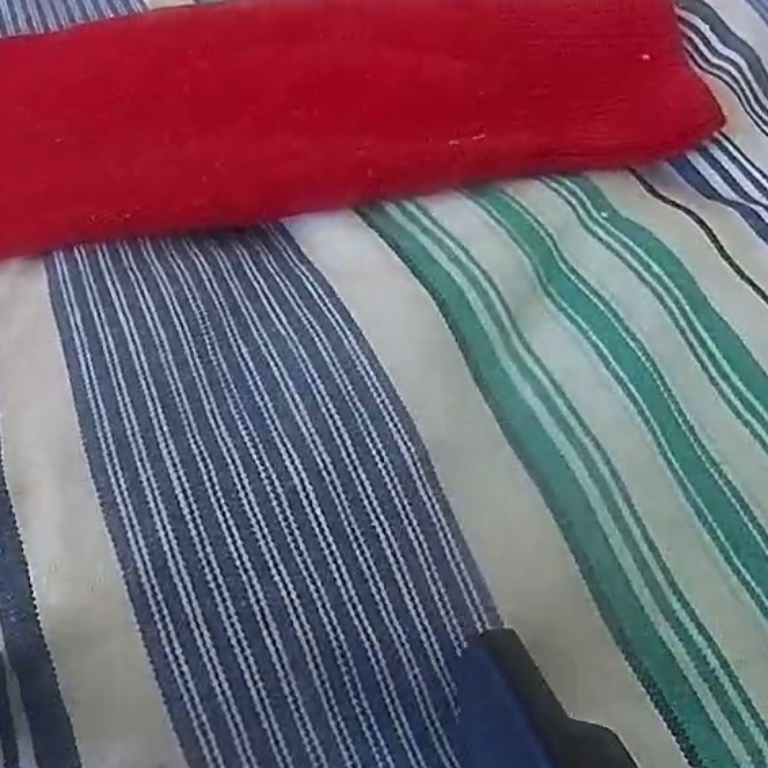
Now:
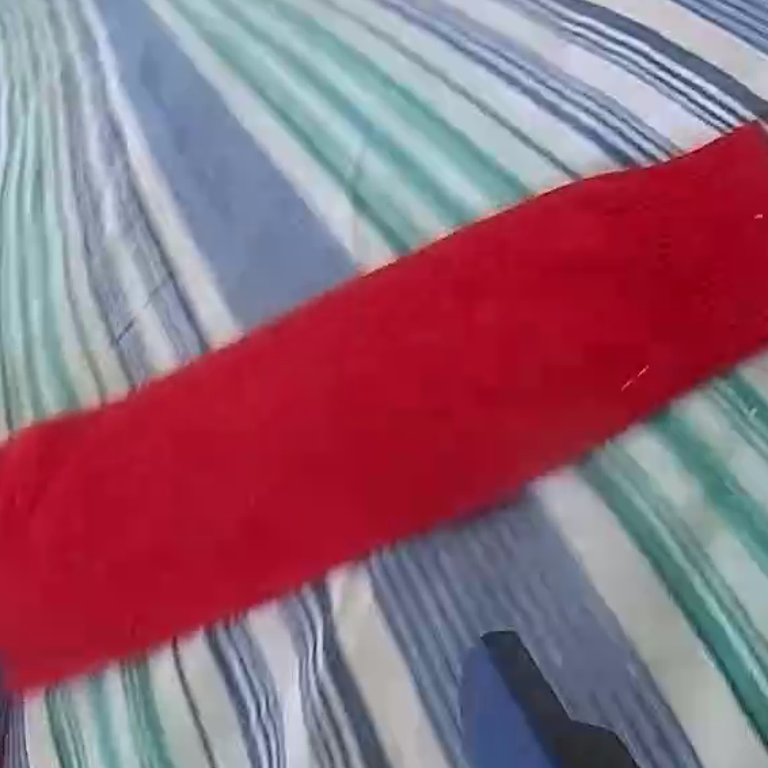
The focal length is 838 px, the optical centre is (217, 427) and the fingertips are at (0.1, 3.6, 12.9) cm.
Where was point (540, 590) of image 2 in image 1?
[288, 329]
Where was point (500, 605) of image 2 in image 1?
[225, 334]
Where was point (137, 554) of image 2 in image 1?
out of view
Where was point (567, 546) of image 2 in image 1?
[339, 289]
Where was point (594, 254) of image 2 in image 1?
[444, 39]
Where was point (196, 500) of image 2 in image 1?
out of view
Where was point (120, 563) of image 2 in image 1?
out of view
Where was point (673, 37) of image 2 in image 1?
out of view
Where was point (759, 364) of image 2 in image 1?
[617, 179]
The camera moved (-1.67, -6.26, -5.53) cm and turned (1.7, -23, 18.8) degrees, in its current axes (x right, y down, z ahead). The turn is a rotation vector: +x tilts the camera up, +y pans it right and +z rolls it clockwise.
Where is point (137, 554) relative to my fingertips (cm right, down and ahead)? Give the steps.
In image 1: out of view, so can't triangulate
Depth by eye: about 28.6 cm
Right of the camera = (x - centre x) * depth / focal length = (137 - 217) * 28.6 / 838 = -2.7 cm
Down from the camera = (y - centre y) * depth / focal length = (554 - 427) * 28.6 / 838 = 4.3 cm
From the fingertips = (right, down, depth) - fingertips = (-2.7, 4.3, 28.6) - (0.1, 3.6, 12.9) = (-2.8, 0.7, 15.7) cm
Is that point where the fingertips would close? no
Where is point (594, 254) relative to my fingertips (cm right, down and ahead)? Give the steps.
In image 1: (444, 39)
Lens distortion: too large to triangulate
Depth by eye: about 20.2 cm
Right of the camera: about 10.0 cm
Down from the camera: about -4.6 cm
From the fingertips = (right, down, depth) - fingertips = (10.0, -4.6, 20.2) - (0.1, 3.6, 12.9) = (9.9, -8.2, 7.3) cm
Is that point where the fingertips would close? no
